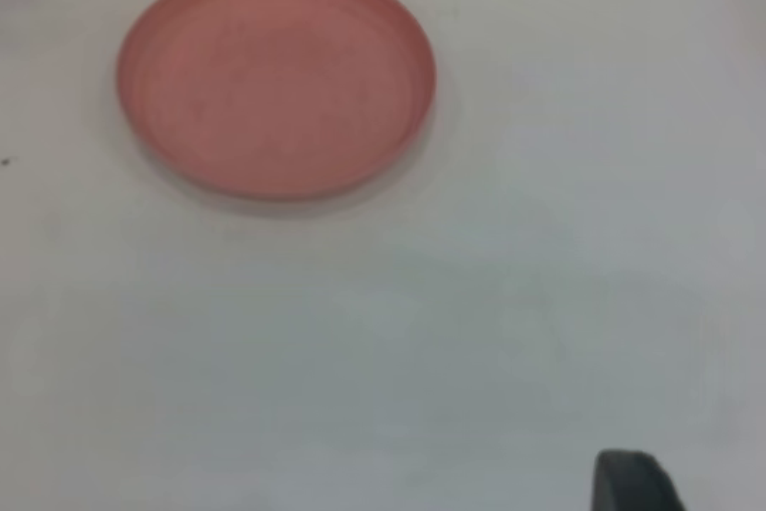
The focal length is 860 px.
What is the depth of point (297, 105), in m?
0.563
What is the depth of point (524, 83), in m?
0.589
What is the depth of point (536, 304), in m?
0.500
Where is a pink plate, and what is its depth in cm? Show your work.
Pixel: (277, 80)
Edges: (118, 81), (434, 81)
Span in the image = 434 − 118 = 316 px
True span ≈ 20.4 cm
Depth = focal length × true span / span in the image = 860 × 20.4 / 316 = 55.5 cm
